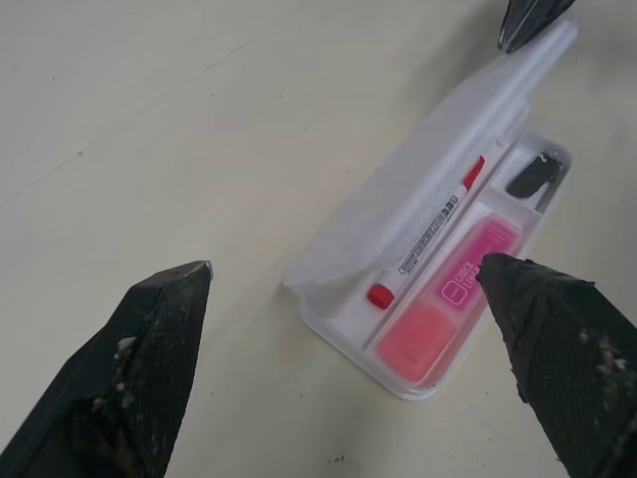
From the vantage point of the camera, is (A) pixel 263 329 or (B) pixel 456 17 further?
(B) pixel 456 17

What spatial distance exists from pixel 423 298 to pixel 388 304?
0.018m

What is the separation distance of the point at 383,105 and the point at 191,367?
25.7cm

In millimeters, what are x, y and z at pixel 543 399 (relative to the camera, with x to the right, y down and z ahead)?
(43, 31, 77)

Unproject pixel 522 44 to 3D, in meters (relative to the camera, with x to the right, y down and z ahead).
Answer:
(0.098, -0.094, 0.192)

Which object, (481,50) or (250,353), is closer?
(250,353)

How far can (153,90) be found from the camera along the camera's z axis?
301 mm

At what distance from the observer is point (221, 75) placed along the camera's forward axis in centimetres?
31.1

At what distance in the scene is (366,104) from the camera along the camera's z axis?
29.7 centimetres

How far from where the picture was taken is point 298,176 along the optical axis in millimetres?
262

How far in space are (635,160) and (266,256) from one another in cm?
26.1

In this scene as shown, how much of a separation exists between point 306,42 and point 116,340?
0.324 metres

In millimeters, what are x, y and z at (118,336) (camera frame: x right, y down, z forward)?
(-33, 16, 65)

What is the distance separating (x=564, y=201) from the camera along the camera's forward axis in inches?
10.18

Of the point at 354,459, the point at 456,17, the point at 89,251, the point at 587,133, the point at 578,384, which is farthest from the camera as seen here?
the point at 456,17

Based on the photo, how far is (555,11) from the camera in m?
0.189

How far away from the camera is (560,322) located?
0.235 ft

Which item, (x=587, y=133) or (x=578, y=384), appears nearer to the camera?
(x=578, y=384)

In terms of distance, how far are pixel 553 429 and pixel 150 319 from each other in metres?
0.075

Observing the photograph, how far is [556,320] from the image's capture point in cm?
7.3

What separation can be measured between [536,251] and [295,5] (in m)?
0.291

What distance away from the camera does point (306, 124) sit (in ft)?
0.940

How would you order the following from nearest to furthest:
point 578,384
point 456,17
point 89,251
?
1. point 578,384
2. point 89,251
3. point 456,17
